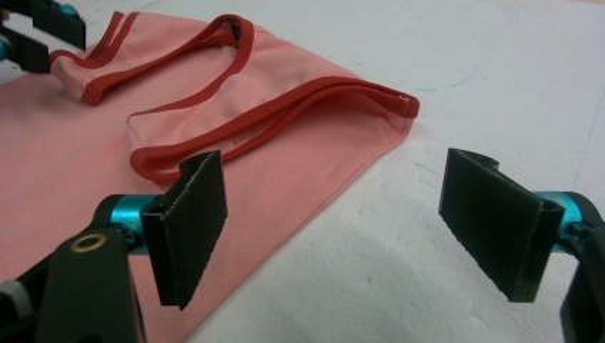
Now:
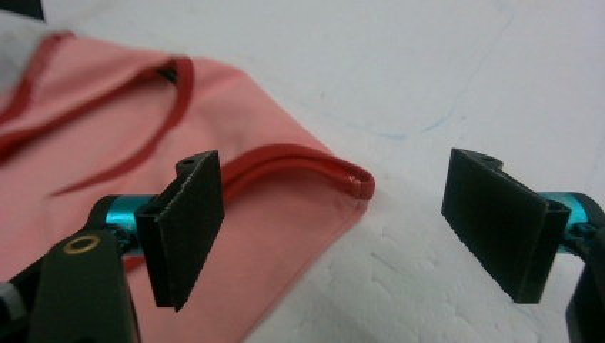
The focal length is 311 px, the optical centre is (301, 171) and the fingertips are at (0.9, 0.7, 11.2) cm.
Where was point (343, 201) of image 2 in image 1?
[391, 121]
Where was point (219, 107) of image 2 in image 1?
[277, 58]
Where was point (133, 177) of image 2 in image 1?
[199, 108]
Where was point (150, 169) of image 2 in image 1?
[216, 100]
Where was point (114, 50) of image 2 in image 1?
[185, 21]
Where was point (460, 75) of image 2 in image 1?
[477, 51]
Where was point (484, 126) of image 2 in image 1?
[502, 84]
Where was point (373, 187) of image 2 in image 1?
[418, 108]
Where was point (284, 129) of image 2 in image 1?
[338, 70]
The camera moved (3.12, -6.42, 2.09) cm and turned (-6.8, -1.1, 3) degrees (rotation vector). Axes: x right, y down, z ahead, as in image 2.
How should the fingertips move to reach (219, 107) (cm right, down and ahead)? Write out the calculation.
Match in image 1: (277, 58)
Lens distortion: small
With the camera's turn undone = (277, 58) rotated by (6.8, 1.1, -3) degrees = (275, 16)
Parallax in y = 16 - 107 = -91 px
Pixels from centre = 16 - 171 = -155 px
Depth = (focal length · move down - pixels from centre · move ahead) / parallax = (311 · (-6.42) - (-155) · 2.09) / (-91) = (-1996.62 - (-323.95)) / (-91) = -1672.67 / (-91) = 18.4 cm
Right of the camera = (x - centre x) · depth / focal length = (219 - 301) · 18.4 / 311 = -4.9 cm
Down from the camera = (y - centre y) · depth / focal length = (107 - 171) · 18.4 / 311 = -3.8 cm
Offset = (right, down, depth) - fingertips = (-4.9, -3.8, 18.4) - (0.9, 0.7, 11.2) = (-5.8, -4.5, 7.2) cm
If I closed now, would that point be between the fingertips? no
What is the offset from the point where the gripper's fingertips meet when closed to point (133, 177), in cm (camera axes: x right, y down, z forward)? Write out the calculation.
Match in image 1: (199, 108)
Lens distortion: small
With the camera's turn undone = (199, 108) rotated by (6.8, 1.1, -3) degrees = (198, 74)
Parallax in y = 74 - 177 = -103 px
Pixels from centre = 74 - 171 = -97 px
Depth = (focal length · move down - pixels from centre · move ahead) / parallax = (311 · (-6.42) - (-97) · 2.09) / (-103) = (-1996.62 - (-202.73)) / (-103) = -1793.89 / (-103) = 17.4 cm
Right of the camera = (x - centre x) · depth / focal length = (133 - 301) · 17.4 / 311 = -9.4 cm
Down from the camera = (y - centre y) · depth / focal length = (177 - 171) · 17.4 / 311 = 0.3 cm
Offset = (right, down, depth) - fingertips = (-9.4, 0.3, 17.4) - (0.9, 0.7, 11.2) = (-10.3, -0.4, 6.2) cm
If I closed now, would that point be between the fingertips? no
